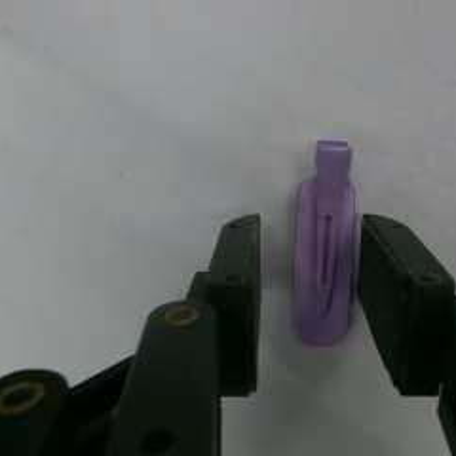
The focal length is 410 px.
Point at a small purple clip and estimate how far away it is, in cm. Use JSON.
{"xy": [323, 257], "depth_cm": 9.1}
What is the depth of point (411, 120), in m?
0.10
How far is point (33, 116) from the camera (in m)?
0.11
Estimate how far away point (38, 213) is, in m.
0.11
